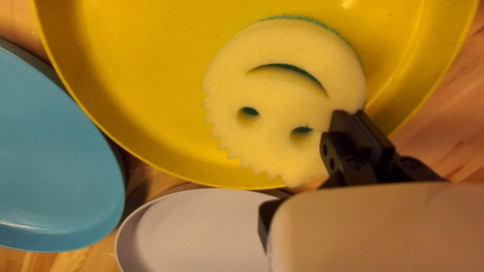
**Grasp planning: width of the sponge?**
7.7 centimeters

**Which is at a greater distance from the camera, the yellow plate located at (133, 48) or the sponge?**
The yellow plate

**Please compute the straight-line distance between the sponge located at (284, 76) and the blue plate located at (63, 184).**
25.1 centimeters

